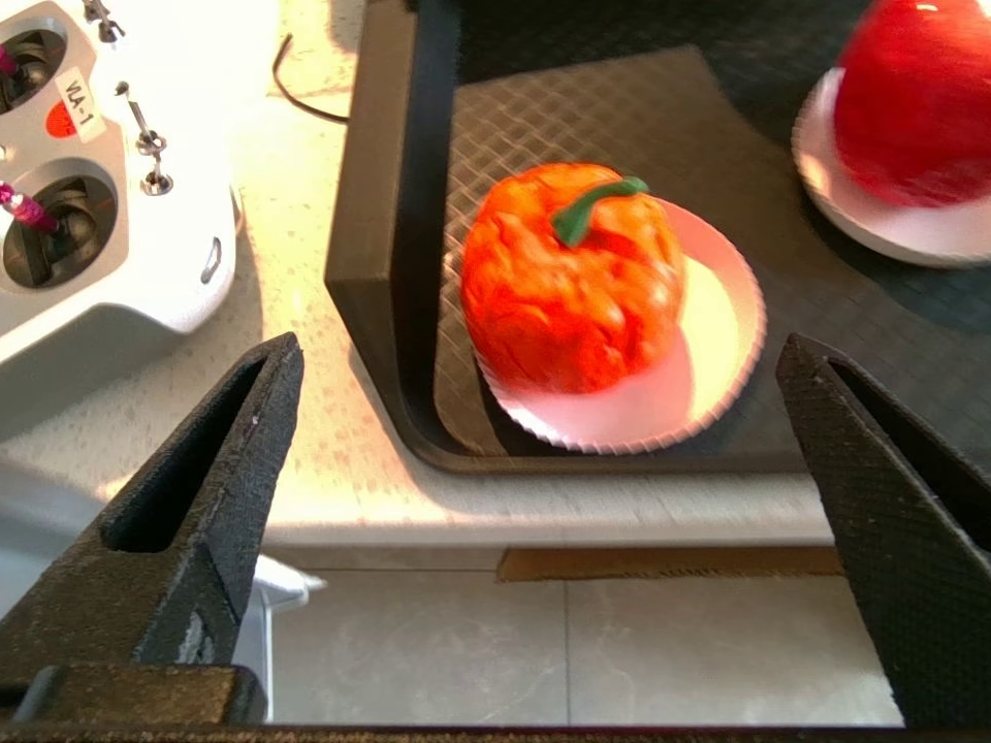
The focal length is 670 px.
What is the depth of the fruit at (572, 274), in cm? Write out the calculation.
Actual size ≈ 7.3 cm
Edges: (572, 163), (572, 392)
Size in pixels = 392 - 163 = 229 px
Distance from the camera = focal length * actual size / size in pixels = 670 * 7.3 / 229 = 21.4 cm
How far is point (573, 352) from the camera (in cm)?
20.2
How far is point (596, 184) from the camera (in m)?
0.202
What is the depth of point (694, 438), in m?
0.227
